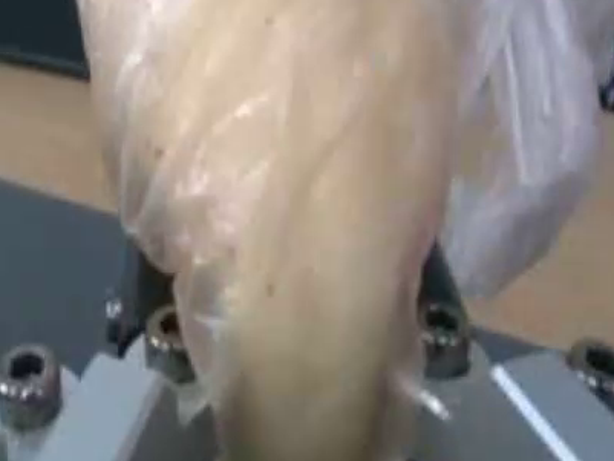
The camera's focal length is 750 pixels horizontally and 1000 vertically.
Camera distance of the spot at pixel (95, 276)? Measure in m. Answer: About 0.352m
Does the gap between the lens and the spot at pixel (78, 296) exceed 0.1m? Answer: Yes
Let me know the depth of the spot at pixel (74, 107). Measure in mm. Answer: About 484mm
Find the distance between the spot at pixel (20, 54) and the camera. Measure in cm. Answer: About 52.5cm
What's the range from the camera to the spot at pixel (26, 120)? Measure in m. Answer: About 0.467m
